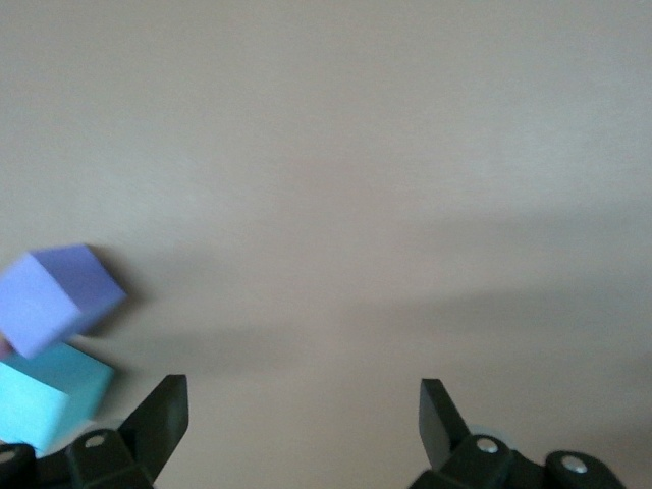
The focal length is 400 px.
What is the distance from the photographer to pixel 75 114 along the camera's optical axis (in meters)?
0.340

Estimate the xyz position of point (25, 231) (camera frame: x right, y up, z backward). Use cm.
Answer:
(-27.2, 1.5, -35.1)

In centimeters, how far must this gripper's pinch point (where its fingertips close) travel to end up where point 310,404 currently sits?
20.8

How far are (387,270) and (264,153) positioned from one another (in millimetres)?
147

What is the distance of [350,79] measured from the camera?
331 mm

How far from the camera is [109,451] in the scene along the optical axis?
0.326ft

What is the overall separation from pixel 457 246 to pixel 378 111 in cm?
13.3

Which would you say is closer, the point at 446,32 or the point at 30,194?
the point at 446,32

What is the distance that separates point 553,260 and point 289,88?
27.0 cm

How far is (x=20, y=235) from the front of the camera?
13.83 inches

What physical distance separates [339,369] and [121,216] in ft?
0.775

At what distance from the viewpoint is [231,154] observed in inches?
13.35

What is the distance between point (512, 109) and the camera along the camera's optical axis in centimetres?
32.9

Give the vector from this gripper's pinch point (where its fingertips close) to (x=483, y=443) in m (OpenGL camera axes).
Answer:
(0.052, 0.010, 0.059)

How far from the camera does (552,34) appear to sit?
0.322 metres

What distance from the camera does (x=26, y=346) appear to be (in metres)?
0.301

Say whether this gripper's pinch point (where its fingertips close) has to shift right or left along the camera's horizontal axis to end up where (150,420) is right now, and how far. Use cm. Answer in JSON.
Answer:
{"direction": "left", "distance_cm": 4.4}

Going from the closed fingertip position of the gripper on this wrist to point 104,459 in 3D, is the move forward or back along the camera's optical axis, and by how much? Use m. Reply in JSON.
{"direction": "back", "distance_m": 0.068}

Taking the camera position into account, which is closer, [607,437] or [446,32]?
[446,32]

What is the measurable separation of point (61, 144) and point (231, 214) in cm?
16.2

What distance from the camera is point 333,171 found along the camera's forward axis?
13.30 inches

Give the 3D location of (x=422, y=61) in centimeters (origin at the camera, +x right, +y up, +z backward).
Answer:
(7.8, 15.6, -32.8)

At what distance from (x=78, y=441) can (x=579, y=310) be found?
0.371 meters

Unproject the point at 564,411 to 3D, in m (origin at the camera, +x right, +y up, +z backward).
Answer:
(0.211, -0.145, -0.350)
